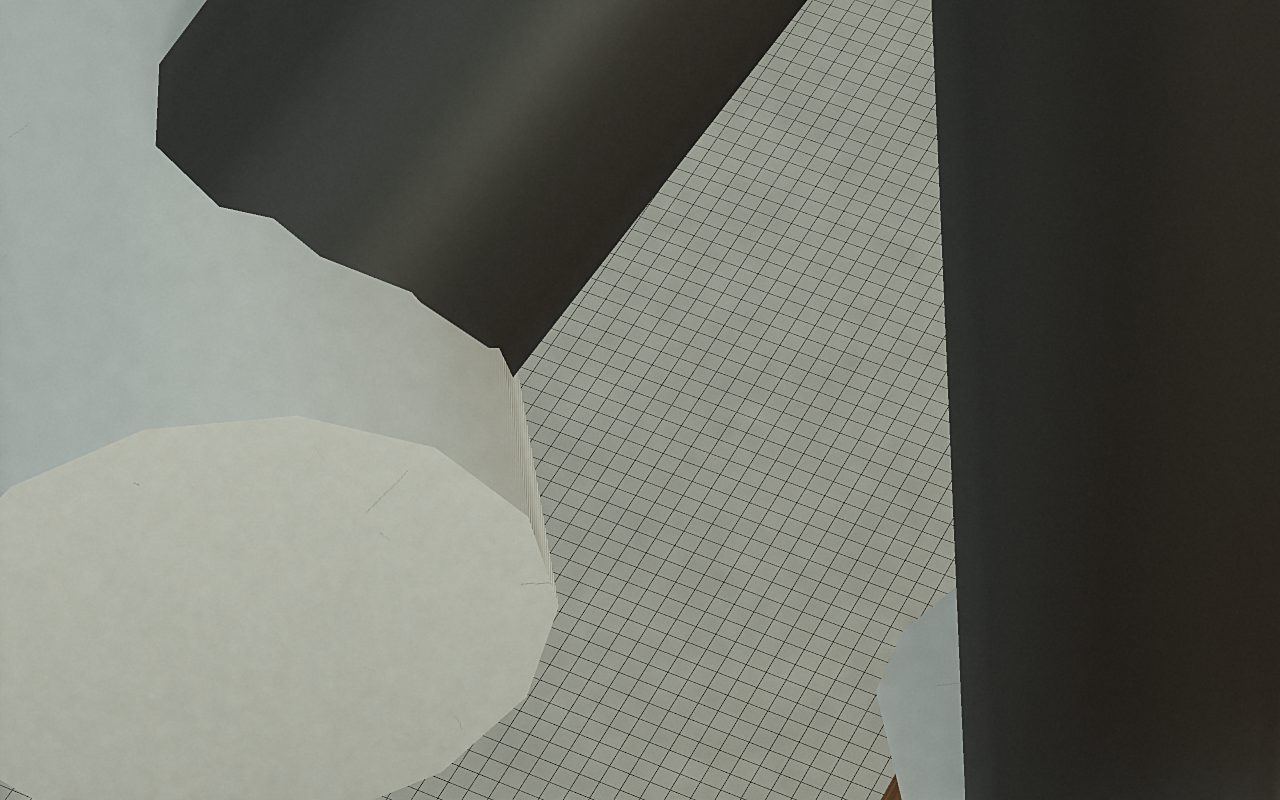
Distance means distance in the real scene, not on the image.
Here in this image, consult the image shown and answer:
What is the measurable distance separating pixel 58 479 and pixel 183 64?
76 mm

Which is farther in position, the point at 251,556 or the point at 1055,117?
the point at 1055,117

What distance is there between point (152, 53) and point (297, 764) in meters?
0.11

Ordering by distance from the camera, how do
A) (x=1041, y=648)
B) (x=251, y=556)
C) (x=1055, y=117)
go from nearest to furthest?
(x=251, y=556) < (x=1055, y=117) < (x=1041, y=648)

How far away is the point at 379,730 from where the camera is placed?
624 mm

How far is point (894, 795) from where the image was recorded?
1064mm

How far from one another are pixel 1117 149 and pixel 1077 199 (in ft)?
0.05

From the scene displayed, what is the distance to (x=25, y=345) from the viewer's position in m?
0.59

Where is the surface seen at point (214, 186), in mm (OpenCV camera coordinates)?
(-64, -32, 599)

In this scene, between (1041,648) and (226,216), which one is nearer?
(226,216)

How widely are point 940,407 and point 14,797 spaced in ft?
1.67

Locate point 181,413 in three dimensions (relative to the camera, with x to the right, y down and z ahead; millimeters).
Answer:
(-65, 2, 569)

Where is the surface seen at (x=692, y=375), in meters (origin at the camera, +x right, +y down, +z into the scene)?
(0.027, -0.013, 2.048)

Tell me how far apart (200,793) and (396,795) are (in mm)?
1240

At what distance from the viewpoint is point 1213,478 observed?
0.77m

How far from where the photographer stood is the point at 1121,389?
745mm

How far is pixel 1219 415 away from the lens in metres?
0.75

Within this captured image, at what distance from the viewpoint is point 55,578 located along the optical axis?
58.7 cm

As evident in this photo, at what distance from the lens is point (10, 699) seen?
1.986ft

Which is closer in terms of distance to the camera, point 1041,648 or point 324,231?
point 324,231

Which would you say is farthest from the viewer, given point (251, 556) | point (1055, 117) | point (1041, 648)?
point (1041, 648)

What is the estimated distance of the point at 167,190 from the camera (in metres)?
0.60

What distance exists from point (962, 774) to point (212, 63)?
0.35m
